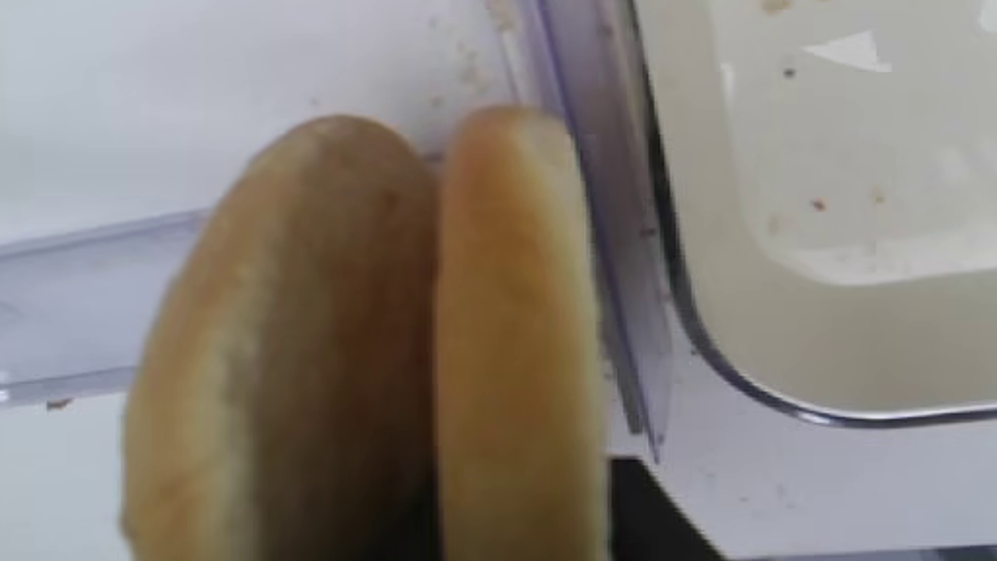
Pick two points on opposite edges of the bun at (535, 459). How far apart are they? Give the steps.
Real size ~ 1.4 cm
Edge pixels: (438, 464), (605, 457)
Size in pixels = sqrt((605 - 438)**2 + (464 - 457)**2) = 167 px
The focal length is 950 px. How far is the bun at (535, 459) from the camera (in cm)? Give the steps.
Distance = focal length * real size / size in pixels = 950 * 1.4 / 167 = 8.0 cm
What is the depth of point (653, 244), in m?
0.165
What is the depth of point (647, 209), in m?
0.161
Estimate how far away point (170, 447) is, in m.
0.088
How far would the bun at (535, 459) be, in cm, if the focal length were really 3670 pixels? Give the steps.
Distance = focal length * real size / size in pixels = 3670 * 1.4 / 167 = 30.8 cm
